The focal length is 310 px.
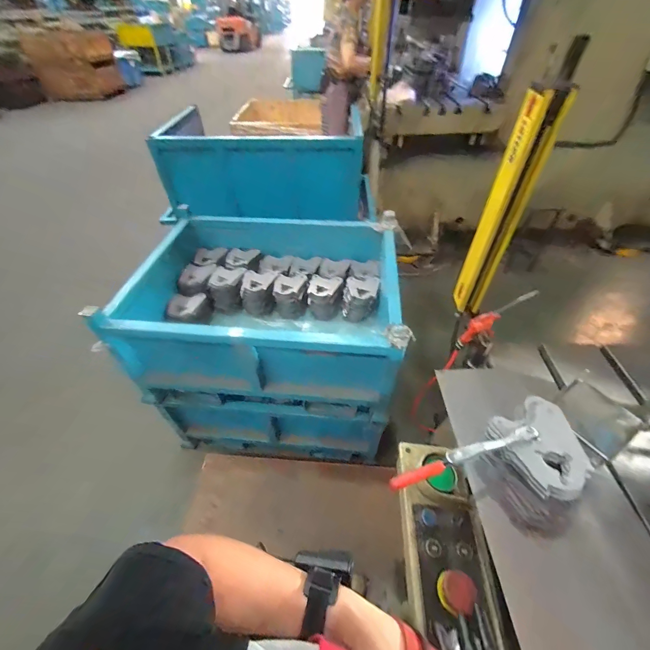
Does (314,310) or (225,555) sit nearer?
(225,555)

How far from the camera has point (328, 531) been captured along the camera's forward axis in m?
1.251

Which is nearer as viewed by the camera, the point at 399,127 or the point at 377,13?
the point at 377,13

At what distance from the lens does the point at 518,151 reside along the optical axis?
1.867 ft

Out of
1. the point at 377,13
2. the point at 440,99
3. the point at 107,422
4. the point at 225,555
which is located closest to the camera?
the point at 225,555

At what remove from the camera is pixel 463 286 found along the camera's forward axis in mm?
806

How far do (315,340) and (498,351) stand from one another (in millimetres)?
505

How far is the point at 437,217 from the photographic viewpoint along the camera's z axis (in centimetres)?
250.3

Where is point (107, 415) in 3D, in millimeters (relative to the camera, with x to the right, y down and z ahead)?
(-812, 337, 1152)

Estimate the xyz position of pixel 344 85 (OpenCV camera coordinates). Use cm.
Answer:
(13.0, -163.3, 209.9)

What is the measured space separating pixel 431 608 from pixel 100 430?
119.4 cm

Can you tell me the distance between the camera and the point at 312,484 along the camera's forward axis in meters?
1.331

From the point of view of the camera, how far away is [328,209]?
1.661 meters

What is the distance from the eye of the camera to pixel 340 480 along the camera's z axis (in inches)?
51.97

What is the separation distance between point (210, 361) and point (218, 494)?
1.868ft

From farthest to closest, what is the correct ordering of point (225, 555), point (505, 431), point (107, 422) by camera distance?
point (107, 422) > point (505, 431) > point (225, 555)

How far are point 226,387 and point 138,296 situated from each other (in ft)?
1.567

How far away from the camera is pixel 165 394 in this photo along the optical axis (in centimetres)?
121.1

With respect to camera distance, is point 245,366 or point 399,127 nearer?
point 245,366

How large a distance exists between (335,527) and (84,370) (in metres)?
1.096

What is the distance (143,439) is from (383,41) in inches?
86.24

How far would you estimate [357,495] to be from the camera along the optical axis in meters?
1.283

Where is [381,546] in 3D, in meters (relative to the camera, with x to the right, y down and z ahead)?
(0.214, 0.836, 1.165)
